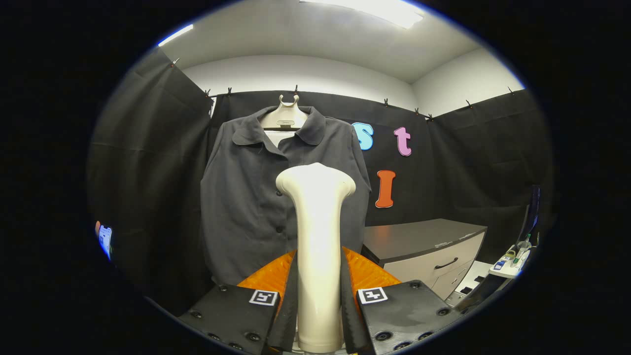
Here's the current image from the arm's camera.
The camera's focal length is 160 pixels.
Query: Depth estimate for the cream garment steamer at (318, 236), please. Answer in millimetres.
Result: ~117 millimetres.
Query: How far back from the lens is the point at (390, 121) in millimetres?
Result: ~1249 millimetres.
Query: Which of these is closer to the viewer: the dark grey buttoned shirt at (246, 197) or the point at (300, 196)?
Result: The point at (300, 196).
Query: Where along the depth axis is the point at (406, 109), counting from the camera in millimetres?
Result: ~1368 millimetres.
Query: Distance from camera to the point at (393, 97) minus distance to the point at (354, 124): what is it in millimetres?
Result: ~807 millimetres.
